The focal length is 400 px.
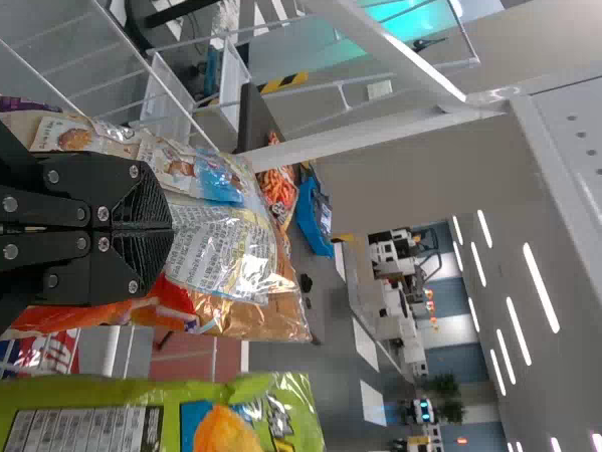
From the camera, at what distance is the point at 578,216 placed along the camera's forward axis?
0.246 m

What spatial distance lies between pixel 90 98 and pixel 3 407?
1.840 metres

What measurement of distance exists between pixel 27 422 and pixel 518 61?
2.015m

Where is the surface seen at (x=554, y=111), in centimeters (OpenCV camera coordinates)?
(18.5, -8.4, 28.6)

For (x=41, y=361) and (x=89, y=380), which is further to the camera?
(x=41, y=361)

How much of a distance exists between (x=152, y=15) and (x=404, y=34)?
4.586ft

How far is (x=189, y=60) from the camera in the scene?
8.668 ft

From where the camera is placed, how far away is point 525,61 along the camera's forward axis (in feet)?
5.510

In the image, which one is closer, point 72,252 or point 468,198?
point 72,252

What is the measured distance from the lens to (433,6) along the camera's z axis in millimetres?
1918

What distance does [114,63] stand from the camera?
1916mm

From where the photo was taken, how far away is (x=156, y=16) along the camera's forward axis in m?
2.211

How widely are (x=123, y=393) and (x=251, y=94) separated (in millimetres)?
1327

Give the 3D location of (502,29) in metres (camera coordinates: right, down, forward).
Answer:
(0.914, -0.896, 1.777)

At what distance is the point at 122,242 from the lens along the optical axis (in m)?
0.130

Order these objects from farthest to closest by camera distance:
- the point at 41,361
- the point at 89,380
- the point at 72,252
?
the point at 41,361
the point at 89,380
the point at 72,252

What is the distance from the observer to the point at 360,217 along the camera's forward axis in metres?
2.237

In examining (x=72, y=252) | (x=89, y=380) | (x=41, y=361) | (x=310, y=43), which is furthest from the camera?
(x=310, y=43)

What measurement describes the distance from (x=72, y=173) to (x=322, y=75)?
2.264 m

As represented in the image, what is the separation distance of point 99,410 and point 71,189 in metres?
0.132

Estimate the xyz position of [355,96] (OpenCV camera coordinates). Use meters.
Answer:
(0.266, -0.635, 1.940)

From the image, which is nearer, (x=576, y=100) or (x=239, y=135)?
(x=576, y=100)

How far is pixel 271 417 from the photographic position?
238mm
